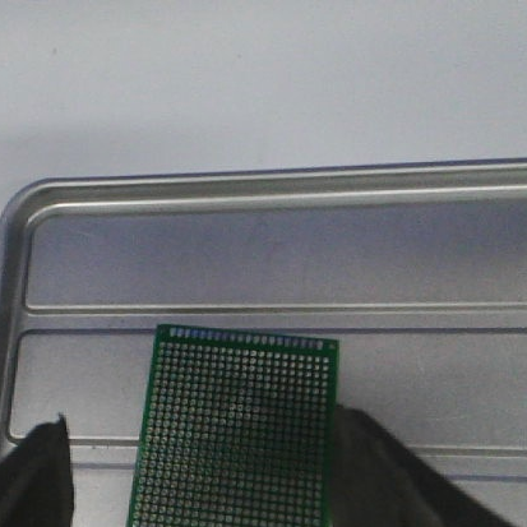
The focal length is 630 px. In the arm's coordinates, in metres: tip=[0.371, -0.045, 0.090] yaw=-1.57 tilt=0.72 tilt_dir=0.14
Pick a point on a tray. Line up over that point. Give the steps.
Tray: at (451, 274)
Going straight down, the gripper lands at: (237, 488)
Offset right in the picture ≈ 0.073 m
Offset up in the picture ≈ 0.065 m
Picture right, in the arm's axes = (cos(yaw), sin(yaw)) = (cos(-1.57), sin(-1.57)) = (0.001, -1.000)
Picture up, in the arm's axes = (-sin(yaw), cos(yaw)) = (1.000, 0.001)
Move = offset right × picture right + offset up × picture up = 0.073 × (0.001, -1.000) + 0.065 × (1.000, 0.001) = (0.065, -0.073) m
Goal = tip + move = (0.371, -0.045) + (0.065, -0.073) = (0.436, -0.118) m
Length of the move = √(0.065² + (-0.073)²) = 0.098 m
Lined up to begin with (within 0.02 m)? 0.098 ≥ 0.02, so no
